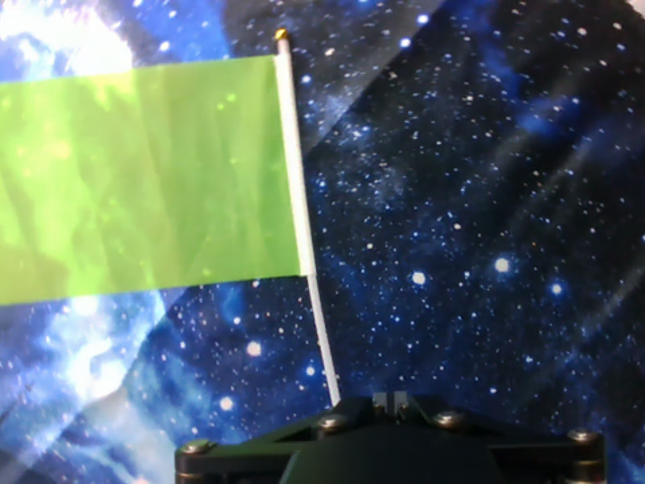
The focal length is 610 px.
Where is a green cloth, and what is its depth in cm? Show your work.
Pixel: (133, 190)
Opposite edges: (120, 74), (144, 289)
Apparent size = √((144 − 120)² + (289 − 74)²) = 216 px
Physical size ≈ 13.6 cm
Depth = focal length × physical size / apparent size = 610 × 13.6 / 216 = 38.4 cm
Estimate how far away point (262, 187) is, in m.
0.383
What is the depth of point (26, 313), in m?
0.385
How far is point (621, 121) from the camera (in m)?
0.382
